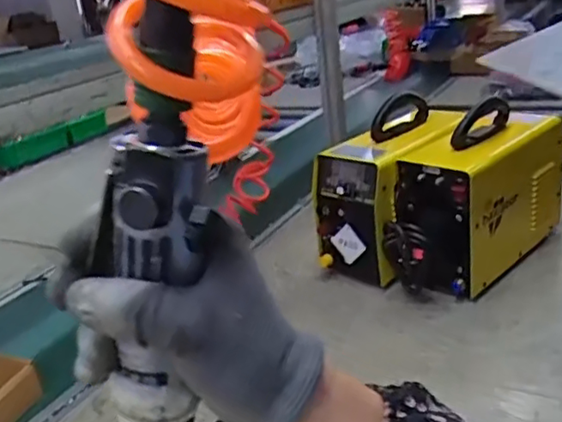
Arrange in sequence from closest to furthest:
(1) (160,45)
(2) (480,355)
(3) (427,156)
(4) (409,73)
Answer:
(1) (160,45)
(2) (480,355)
(3) (427,156)
(4) (409,73)

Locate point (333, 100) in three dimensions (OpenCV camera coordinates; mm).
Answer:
(125, -262, 1433)

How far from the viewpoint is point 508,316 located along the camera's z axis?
852 millimetres

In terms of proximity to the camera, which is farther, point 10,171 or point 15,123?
point 10,171

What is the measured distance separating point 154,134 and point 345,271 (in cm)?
80.0

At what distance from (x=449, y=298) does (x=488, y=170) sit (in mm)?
206

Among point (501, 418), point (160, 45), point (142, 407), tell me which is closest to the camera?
point (160, 45)

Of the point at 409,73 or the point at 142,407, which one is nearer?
the point at 142,407

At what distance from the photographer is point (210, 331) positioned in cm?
24.0

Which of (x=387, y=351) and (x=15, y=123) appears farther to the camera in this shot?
(x=387, y=351)

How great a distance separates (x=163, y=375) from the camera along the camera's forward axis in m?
0.266

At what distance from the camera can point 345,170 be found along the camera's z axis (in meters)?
0.933

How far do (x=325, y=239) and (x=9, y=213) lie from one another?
3.229ft

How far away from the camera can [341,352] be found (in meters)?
0.813

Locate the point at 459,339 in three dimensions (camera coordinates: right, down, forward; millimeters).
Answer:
(247, 178, 824)

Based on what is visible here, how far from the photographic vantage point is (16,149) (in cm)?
182.3

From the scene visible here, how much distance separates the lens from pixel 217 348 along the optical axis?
243 mm

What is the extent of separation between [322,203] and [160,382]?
0.739 m

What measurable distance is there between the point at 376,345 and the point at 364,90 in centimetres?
199.7

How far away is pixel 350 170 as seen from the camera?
3.043 feet

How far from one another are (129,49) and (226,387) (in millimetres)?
140

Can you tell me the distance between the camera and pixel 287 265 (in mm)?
1200

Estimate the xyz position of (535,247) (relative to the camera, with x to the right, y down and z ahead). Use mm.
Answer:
(430, 61, 1003)
